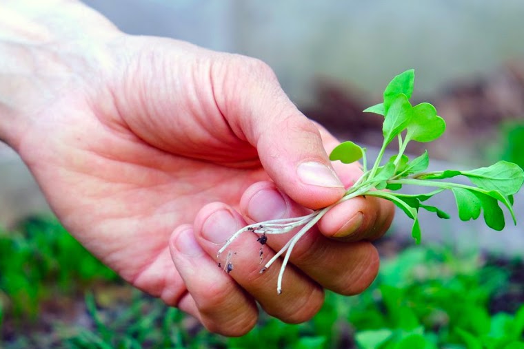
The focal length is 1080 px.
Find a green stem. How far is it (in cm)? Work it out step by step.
Position in the image: (436, 184)
Opposite edges: (391, 180), (487, 191)
Size in pixels = √((487 - 391)² + (191 - 180)²) = 97 px
True size ≈ 3.4 cm
Depth = focal length · true size / size in pixels = 1080 · 3.4 / 97 = 37.9 cm
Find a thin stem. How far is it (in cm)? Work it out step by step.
Position in the image: (294, 244)
Opposite edges: (276, 292), (332, 204)
Size in pixels = √((332 - 276)² + (292 - 204)²) = 104 px
True size ≈ 3.8 cm
Depth = focal length · true size / size in pixels = 1080 · 3.8 / 104 = 39.5 cm
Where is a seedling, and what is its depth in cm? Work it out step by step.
Position in the image: (404, 173)
Opposite edges: (220, 249), (516, 164)
Size in pixels = √((516 - 220)² + (249 - 164)²) = 308 px
True size ≈ 10.9 cm
Depth = focal length · true size / size in pixels = 1080 · 10.9 / 308 = 38.2 cm
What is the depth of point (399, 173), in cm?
39.0
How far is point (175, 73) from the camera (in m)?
0.441
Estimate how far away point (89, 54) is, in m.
0.477
